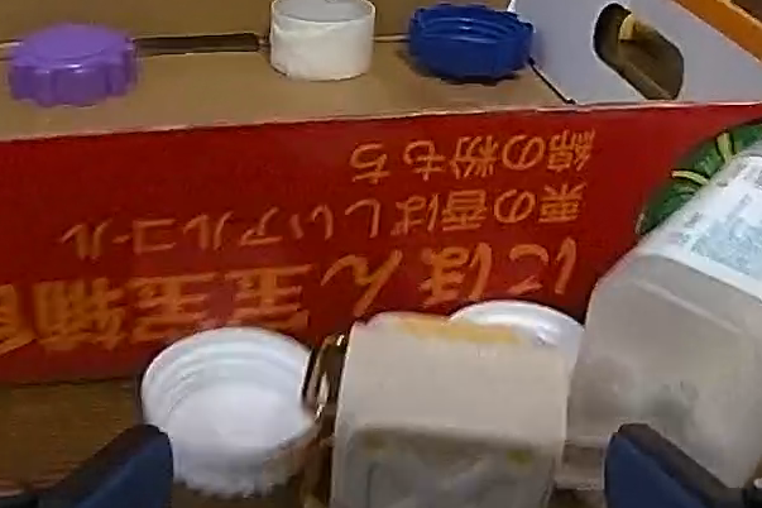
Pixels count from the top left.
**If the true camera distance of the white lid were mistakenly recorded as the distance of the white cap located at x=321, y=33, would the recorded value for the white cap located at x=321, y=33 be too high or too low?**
Too low.

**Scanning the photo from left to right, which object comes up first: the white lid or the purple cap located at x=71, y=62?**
The purple cap.

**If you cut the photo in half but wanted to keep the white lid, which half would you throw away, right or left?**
Right.

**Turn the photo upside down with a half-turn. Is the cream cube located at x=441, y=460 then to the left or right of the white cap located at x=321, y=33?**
Left.

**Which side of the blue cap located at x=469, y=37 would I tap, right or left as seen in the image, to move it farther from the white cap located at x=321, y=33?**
Left.

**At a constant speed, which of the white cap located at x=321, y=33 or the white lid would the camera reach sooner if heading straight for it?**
The white lid.

